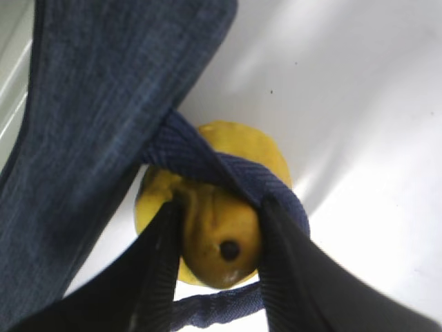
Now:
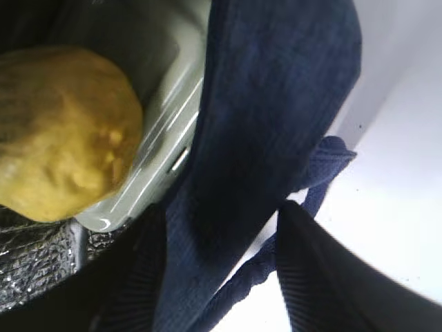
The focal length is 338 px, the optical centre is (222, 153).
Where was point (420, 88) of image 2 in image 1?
[333, 50]
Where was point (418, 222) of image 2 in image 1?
[325, 192]
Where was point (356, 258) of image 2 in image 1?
on the gripper
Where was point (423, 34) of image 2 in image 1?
out of view
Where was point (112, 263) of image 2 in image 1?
on the gripper
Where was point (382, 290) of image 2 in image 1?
on the gripper
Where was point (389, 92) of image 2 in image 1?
[302, 53]
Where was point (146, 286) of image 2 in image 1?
on the gripper
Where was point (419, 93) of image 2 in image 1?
[332, 55]
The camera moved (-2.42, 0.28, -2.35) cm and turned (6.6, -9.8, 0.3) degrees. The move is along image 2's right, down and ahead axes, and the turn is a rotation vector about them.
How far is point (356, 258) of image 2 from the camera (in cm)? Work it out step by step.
Match in image 1: it moves with the camera, so can't triangulate
Depth ≈ 8.3 cm
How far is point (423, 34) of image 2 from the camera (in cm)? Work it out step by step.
Match in image 1: out of view, so can't triangulate
Depth ≈ 18.5 cm
